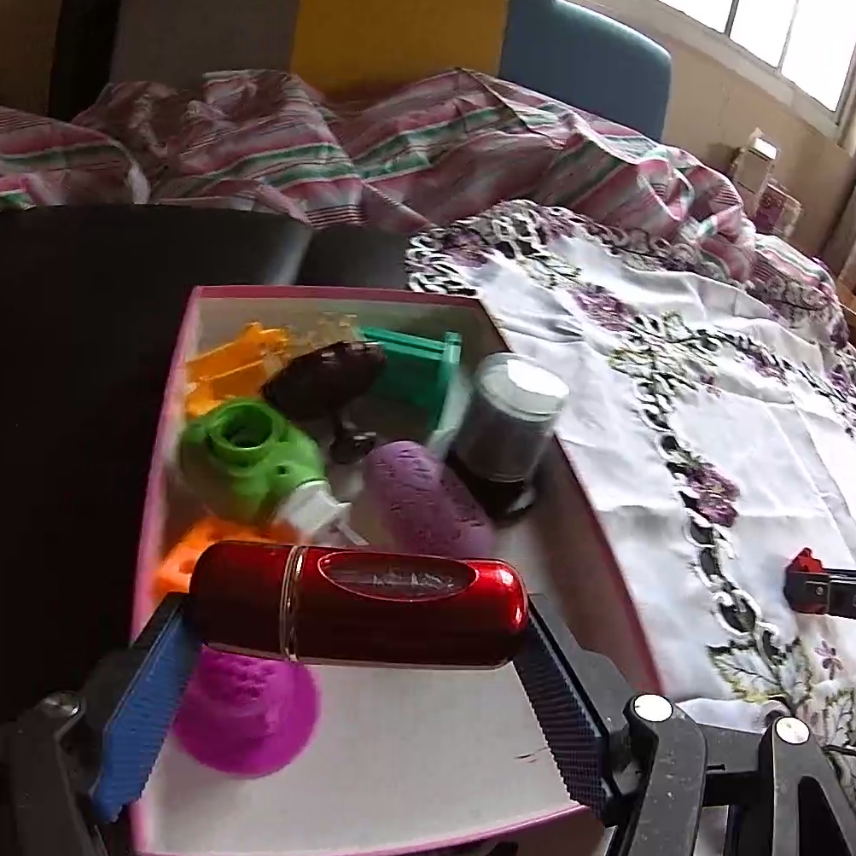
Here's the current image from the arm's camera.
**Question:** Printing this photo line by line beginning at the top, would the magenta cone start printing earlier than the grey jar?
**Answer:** no

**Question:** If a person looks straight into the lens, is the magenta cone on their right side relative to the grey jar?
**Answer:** yes

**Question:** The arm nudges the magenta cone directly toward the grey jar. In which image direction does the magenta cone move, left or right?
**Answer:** right

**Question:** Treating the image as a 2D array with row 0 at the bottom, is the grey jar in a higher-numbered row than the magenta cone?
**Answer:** yes

